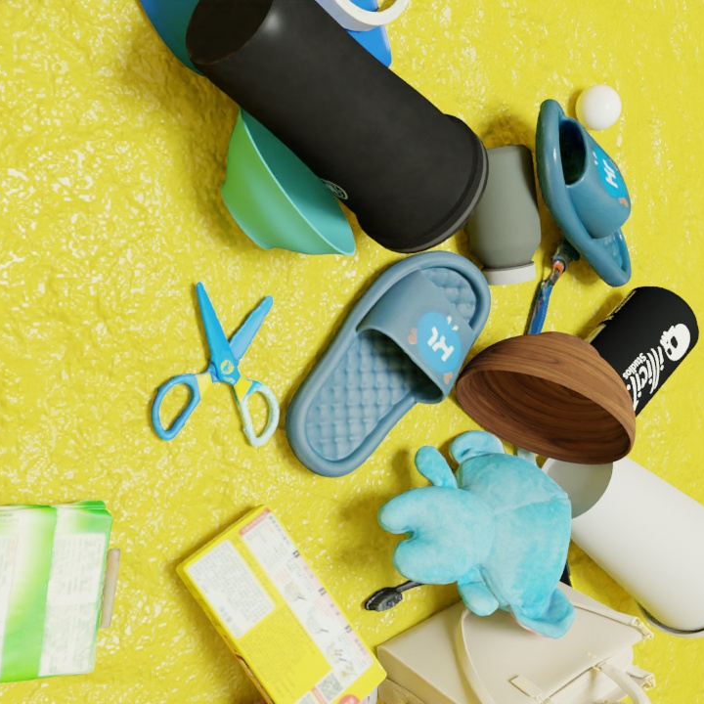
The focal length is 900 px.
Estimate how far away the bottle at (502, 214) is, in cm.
73.2
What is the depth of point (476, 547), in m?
0.648
